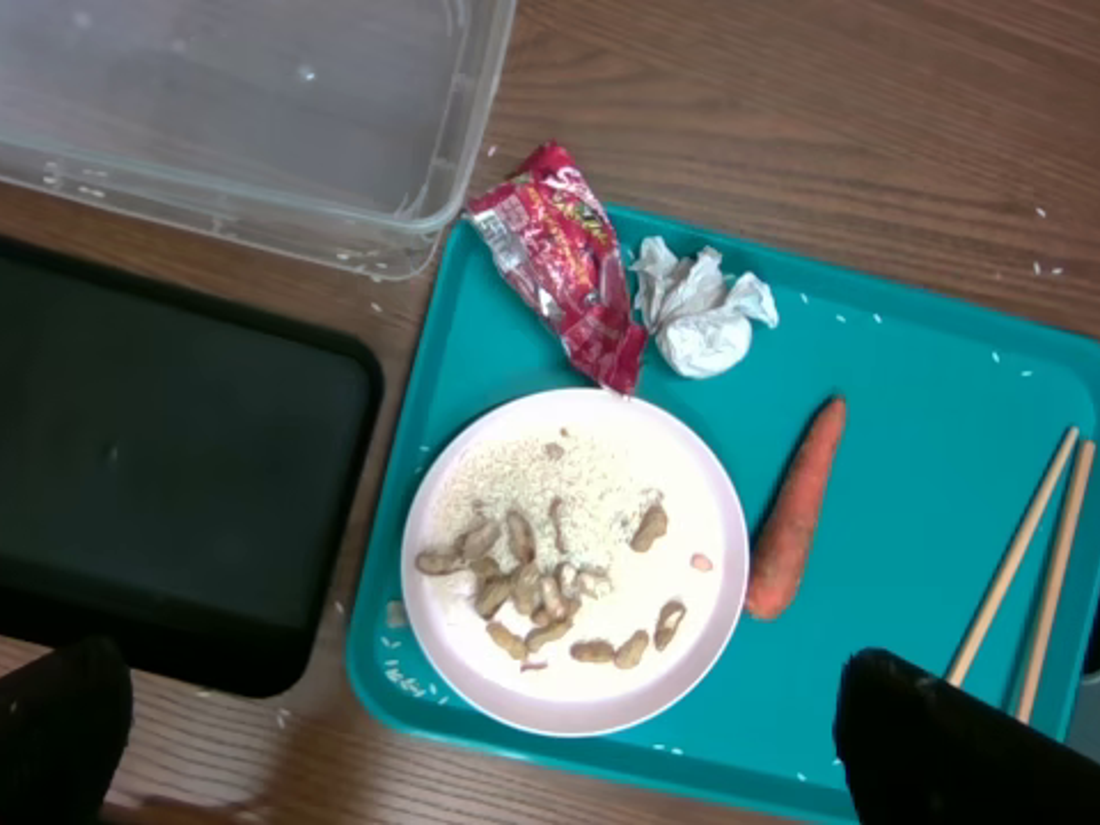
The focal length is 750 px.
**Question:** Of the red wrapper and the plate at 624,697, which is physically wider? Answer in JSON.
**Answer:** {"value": "plate"}

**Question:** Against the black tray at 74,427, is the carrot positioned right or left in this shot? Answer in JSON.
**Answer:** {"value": "right"}

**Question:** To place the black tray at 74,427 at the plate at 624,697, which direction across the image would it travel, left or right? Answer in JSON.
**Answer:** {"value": "right"}

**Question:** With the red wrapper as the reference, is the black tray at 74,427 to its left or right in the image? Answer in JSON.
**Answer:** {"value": "left"}

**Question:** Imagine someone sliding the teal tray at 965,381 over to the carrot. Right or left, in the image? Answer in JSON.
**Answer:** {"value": "left"}

